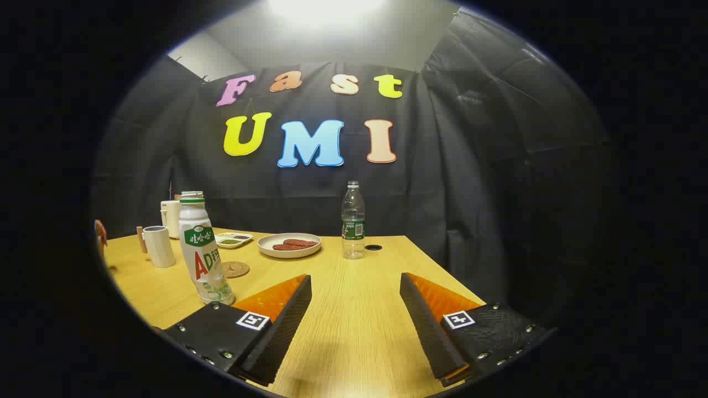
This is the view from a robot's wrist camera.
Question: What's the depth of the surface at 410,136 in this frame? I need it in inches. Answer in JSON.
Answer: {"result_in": 36.6}

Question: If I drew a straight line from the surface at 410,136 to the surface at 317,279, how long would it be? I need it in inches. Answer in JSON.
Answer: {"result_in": 37.1}

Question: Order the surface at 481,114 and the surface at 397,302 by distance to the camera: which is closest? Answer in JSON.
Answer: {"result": "surface at 397,302"}

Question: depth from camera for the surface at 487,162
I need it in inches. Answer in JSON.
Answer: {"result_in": 27.7}

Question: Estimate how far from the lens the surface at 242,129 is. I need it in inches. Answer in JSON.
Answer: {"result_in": 32.8}

